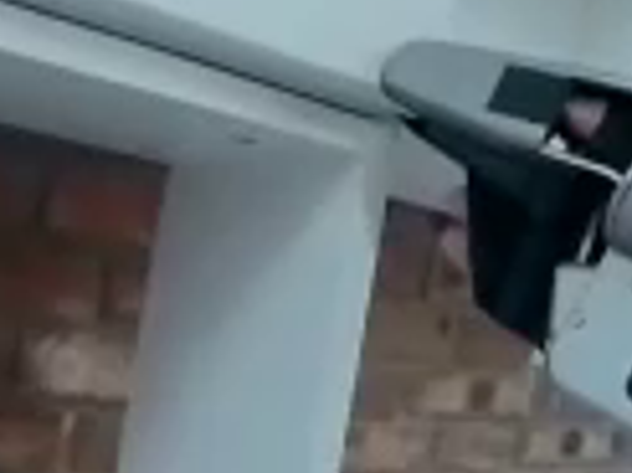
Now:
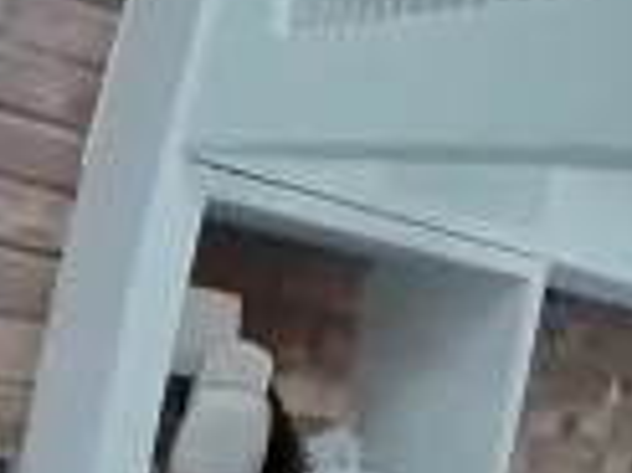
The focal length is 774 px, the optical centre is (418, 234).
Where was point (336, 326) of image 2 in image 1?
[130, 266]
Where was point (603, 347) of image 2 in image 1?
hidden
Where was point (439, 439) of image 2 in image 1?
[235, 436]
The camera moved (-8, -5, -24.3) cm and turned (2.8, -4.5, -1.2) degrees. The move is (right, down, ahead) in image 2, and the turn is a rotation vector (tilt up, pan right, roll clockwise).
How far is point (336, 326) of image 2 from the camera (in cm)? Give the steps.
In image 1: (130, 266)
Lens distortion: too large to triangulate
Depth ≈ 81.7 cm
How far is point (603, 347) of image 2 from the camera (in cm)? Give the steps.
In image 1: hidden, so can't triangulate
Depth ≈ 105.6 cm
